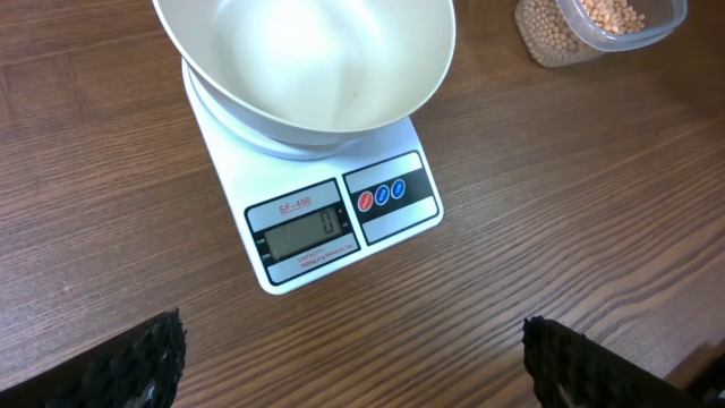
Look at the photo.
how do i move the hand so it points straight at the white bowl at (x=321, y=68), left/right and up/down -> The move is 3.0 cm to the left and 4.4 cm up.
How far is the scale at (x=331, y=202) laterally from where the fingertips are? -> About 2.2 cm to the left.
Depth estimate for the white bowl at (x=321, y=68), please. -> The depth is 26.1 cm.
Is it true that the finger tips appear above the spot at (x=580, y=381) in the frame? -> Yes.
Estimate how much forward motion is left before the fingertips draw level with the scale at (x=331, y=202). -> About 16.5 cm, forward only.
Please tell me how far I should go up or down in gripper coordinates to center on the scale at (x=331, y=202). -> In the gripper frame, the vertical correction needed to align with the scale at (x=331, y=202) is 4.1 cm down.
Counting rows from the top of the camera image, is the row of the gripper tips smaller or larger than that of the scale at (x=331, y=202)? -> The row number is larger for the gripper tips.
